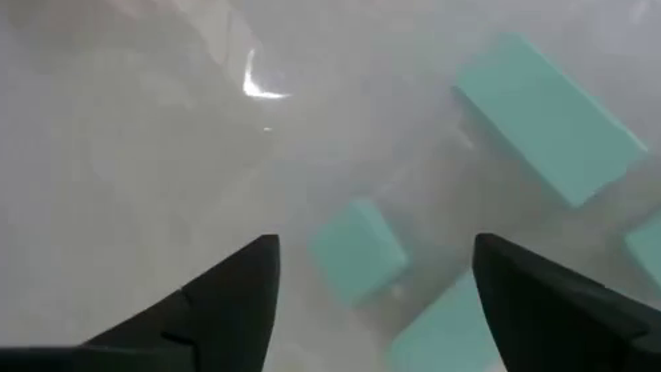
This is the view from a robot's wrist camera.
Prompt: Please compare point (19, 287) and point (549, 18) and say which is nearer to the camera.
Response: Point (549, 18)

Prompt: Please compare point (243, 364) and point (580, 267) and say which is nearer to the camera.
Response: Point (243, 364)

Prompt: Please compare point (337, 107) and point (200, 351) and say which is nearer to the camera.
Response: Point (200, 351)

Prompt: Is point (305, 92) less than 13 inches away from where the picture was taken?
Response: Yes

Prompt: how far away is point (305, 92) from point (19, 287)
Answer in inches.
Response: 9.1 inches

